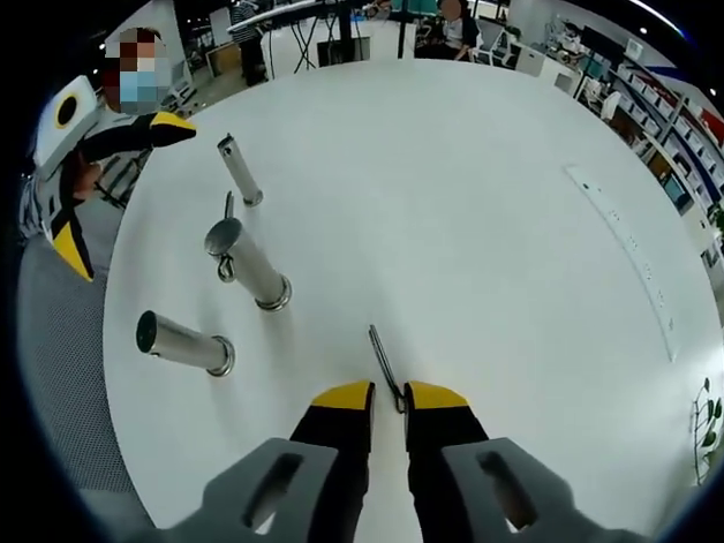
[request] Compare the depth of the bare pin at column 182, row 342 and the end pin at column 240, row 168. Which is farther?
[reply] the end pin
[request] Taking depth into account, what's the distance between the point at column 533, row 142 and the bare pin at column 182, row 342 in m?
[reply] about 0.402 meters
[request] Compute the norm of the vector from the cotter at column 383, row 354 to the end pin at column 240, row 168. In m, please.
[reply] about 0.160 meters
[request] Between the table at column 488, row 166 and the cotter at column 383, row 354, which is further from where the shot was taken?
[reply] the table
[request] How far away from the viewer does the point at column 477, row 208 sit in m?
[reply] about 0.177 meters
[request] The point at column 185, row 331 is less than 0.08 meters from camera, true?
[reply] no
[request] Next: the point at column 533, row 142 or the point at column 457, row 102, which is closer to the camera?
[reply] the point at column 533, row 142
[request] How far from the camera would you say the point at column 555, row 210 is in m?
[reply] about 0.177 meters
